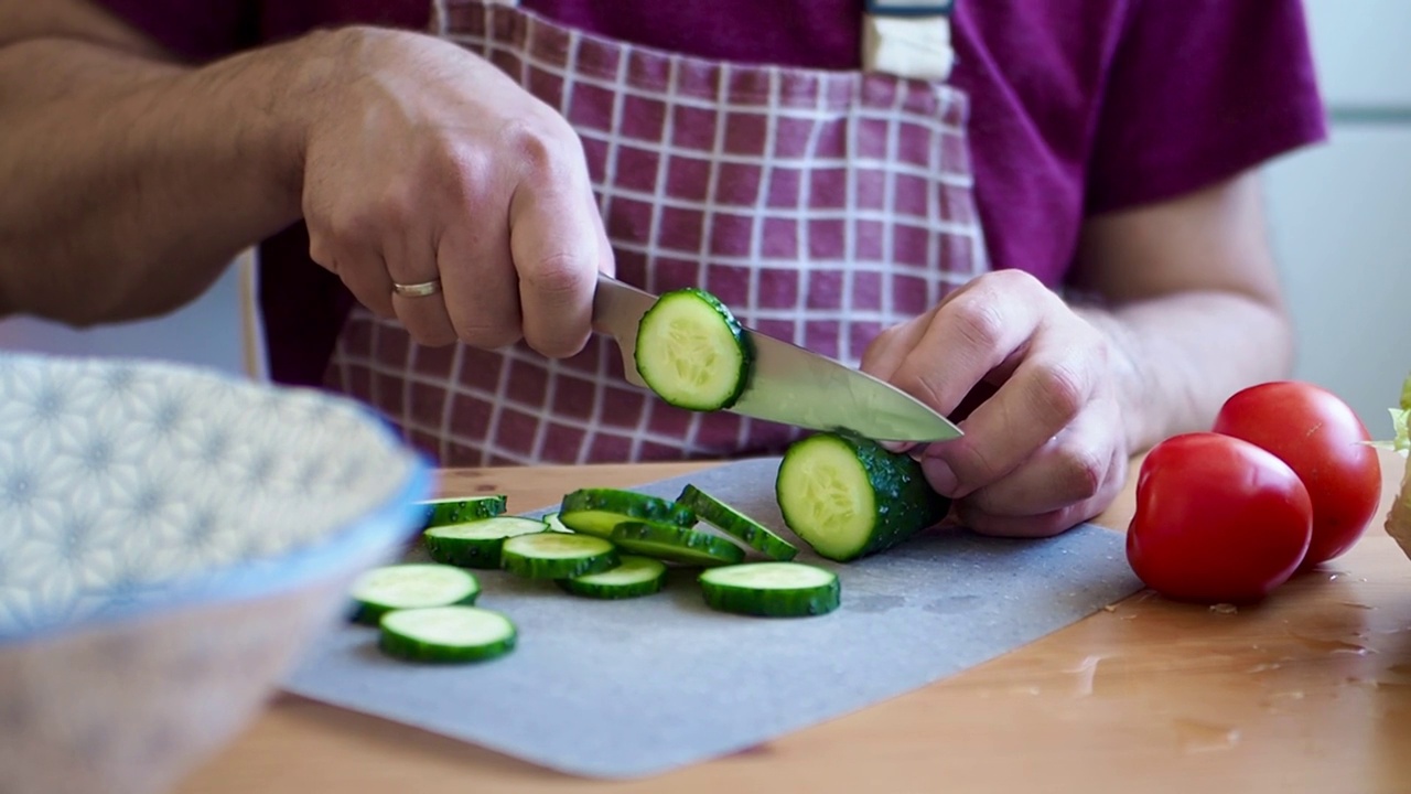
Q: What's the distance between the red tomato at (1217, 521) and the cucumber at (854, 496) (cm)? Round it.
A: 14 cm.
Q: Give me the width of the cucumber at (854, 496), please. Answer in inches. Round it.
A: 2 in.
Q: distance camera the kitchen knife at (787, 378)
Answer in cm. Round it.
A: 85 cm.
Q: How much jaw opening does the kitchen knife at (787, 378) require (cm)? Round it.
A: 3 cm.
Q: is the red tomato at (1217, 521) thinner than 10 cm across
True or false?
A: True.
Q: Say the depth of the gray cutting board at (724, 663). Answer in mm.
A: 718 mm.
